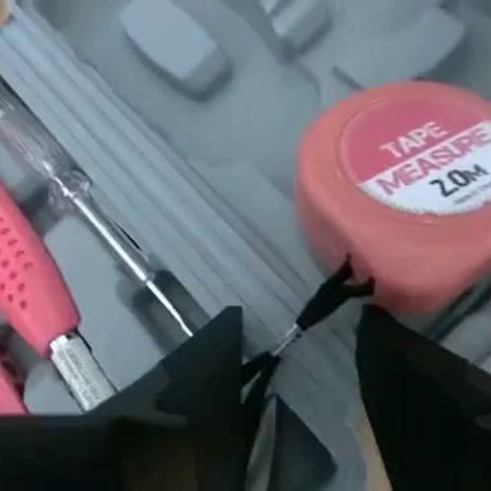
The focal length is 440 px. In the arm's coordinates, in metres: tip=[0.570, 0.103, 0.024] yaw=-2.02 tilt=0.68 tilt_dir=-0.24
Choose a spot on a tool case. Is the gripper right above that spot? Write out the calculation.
Tool case: pixel (228, 162)
Going straight down, the gripper lands at: (298, 322)
Gap right in the image ≈ -0.023 m
Gap up in the image ≈ 0.055 m
Image right, in the arm's axes = (cos(yaw), sin(yaw)) = (cos(-2.02), sin(-2.02)) = (-0.434, -0.901)
Image up, in the arm's axes = (-sin(yaw), cos(yaw)) = (0.901, -0.434)
Move = gap right × image right + gap up × image up = -0.023 × (-0.434, -0.901) + 0.055 × (0.901, -0.434) = (0.060, -0.003) m
New position = tip + move = (0.570, 0.103) + (0.060, -0.003) = (0.630, 0.100) m
Length of the move = √(0.060² + (-0.003)²) = 0.060 m
Lined up (within 0.02 m)? 0.060 ≥ 0.02, so no
